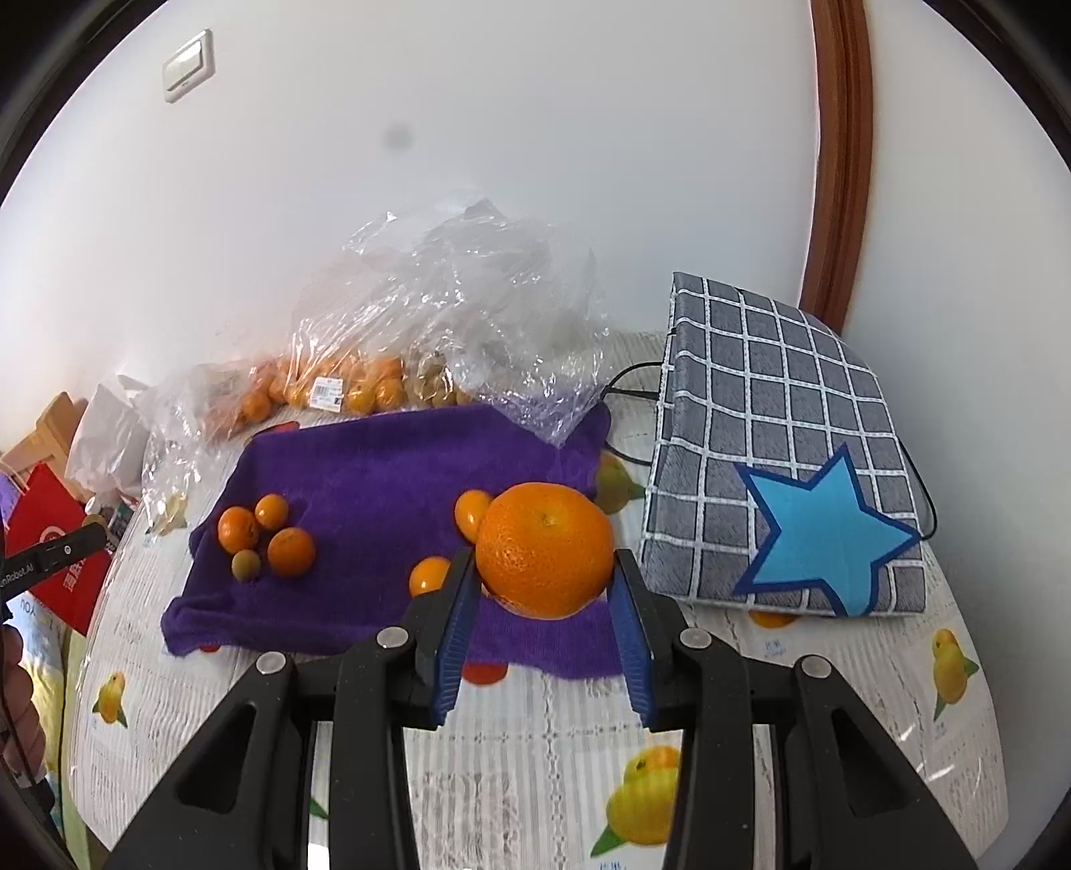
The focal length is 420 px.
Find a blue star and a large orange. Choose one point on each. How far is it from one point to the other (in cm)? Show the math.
Blue star: pixel (831, 542), depth ≈ 24.0 cm
Large orange: pixel (544, 545), depth ≈ 10.3 cm
Difference across the image ≈ 21.0 cm
Depth difference = 24.0 − 10.3 = 13.7 cm
Straight-line distance = √(difference across the image² + depth difference²) = √(21.0² + 13.7²) = 25.1 cm
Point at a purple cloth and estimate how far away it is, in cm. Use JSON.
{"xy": [373, 487], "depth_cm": 34.2}
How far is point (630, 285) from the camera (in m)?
0.480
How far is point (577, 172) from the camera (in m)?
0.381
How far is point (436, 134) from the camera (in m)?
0.337
